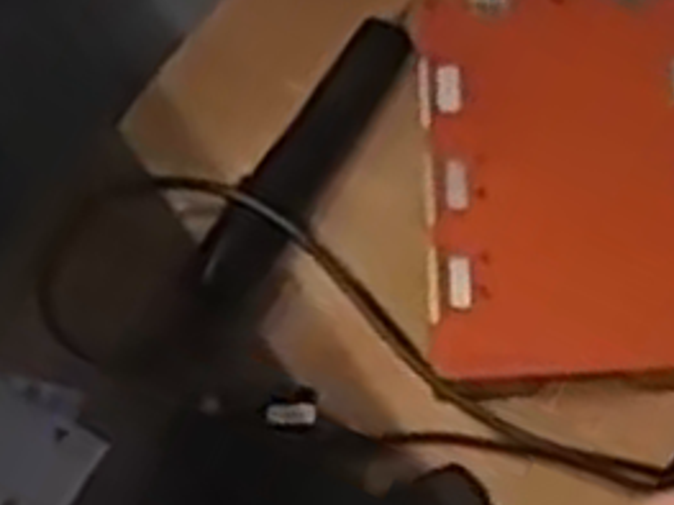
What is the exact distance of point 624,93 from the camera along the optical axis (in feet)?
3.47

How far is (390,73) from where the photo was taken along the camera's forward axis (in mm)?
1091

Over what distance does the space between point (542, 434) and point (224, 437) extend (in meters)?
0.17

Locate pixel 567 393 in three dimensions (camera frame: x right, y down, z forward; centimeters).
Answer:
(12.6, 7.7, 98.3)

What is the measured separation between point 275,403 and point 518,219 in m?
0.17

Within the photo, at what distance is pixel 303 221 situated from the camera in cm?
107.8

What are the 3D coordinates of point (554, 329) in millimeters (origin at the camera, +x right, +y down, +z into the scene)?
(120, 42, 990)

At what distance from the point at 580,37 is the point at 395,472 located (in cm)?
28.8

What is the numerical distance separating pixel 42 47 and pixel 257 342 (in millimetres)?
470

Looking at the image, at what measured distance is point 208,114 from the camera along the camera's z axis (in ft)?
3.58

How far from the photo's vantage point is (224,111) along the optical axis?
109.0 centimetres

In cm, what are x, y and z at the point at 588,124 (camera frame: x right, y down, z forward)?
(14.7, -7.5, 104.9)

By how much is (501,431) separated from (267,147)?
231mm

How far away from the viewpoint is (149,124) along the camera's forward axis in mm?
1084

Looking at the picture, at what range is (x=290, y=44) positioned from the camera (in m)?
1.10

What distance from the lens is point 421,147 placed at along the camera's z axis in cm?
106.6

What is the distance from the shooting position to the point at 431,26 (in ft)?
3.52

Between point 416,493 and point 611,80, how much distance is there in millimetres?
273
